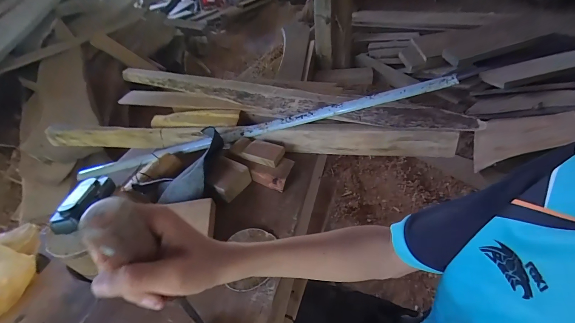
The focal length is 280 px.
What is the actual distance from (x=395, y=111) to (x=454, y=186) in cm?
107.0

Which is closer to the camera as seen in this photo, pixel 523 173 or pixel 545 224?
pixel 545 224

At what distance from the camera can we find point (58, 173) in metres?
1.413

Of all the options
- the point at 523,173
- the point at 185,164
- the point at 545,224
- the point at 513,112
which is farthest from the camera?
the point at 513,112

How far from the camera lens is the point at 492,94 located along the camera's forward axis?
1.646 meters

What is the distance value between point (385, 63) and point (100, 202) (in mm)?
2238

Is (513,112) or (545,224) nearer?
(545,224)

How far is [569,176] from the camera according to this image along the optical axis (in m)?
0.187

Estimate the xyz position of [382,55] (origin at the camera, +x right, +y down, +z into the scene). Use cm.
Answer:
(73.1, -81.6, 214.4)

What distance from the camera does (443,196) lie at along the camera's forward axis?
4.293 ft

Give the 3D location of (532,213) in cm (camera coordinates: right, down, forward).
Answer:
(17.2, 3.7, 19.7)

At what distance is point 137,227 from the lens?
18.8cm

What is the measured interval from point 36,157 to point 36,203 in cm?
25.4

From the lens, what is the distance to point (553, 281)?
178mm

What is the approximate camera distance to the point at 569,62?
1.598 m

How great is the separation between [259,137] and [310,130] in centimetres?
10.1

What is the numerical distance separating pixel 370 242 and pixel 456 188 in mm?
1267

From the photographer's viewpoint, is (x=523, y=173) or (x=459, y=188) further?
(x=459, y=188)

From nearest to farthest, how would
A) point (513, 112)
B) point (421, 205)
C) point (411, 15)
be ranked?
point (421, 205) → point (513, 112) → point (411, 15)

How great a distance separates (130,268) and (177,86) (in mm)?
611

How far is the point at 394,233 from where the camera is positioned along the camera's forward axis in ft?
1.007

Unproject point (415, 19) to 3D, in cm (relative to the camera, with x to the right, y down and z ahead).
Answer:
(107.3, -119.0, 234.2)

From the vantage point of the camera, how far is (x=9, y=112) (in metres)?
1.773
